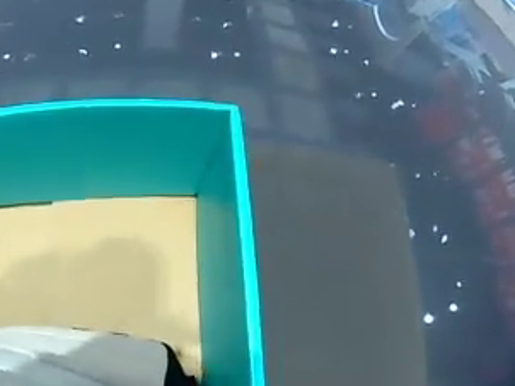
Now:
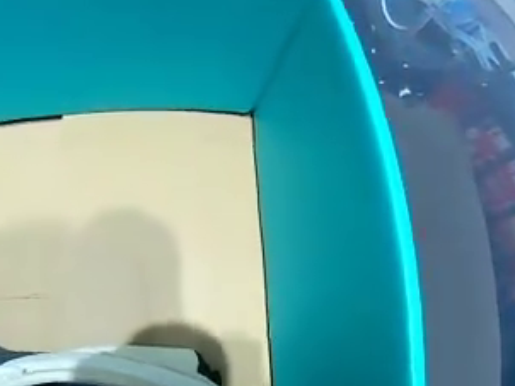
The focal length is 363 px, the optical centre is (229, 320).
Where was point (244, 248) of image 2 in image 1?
[186, 302]
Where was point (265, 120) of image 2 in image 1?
[202, 201]
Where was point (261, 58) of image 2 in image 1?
[195, 158]
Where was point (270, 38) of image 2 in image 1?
[198, 145]
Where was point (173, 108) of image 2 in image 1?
[134, 191]
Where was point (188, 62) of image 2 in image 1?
[140, 164]
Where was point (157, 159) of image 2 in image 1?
[123, 235]
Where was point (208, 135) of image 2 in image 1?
[162, 213]
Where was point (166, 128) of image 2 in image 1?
[130, 209]
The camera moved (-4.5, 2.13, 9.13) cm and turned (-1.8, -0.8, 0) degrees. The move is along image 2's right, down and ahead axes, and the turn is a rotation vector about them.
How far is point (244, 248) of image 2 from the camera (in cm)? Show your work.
Match in image 1: (186, 302)
Lens distortion: small
Corrected for the turn = (186, 302) rotated by (1.8, 0.8, 0) degrees = (191, 291)
Parallax in x = 191 - 244 = -53 px
Pixels from centre = 191 - 229 = -38 px
Depth = (focal length · move right - pixels from centre · move ahead) / parallax = (363 · (-4.5) - (-38) · 9.13) / (-53) = (-1633.5 - (-346.94)) / (-53) = -1286.56 / (-53) = 24.3 cm
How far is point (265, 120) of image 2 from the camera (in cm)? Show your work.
Match in image 1: (202, 201)
Lens distortion: too large to triangulate
Depth ≈ 22.4 cm
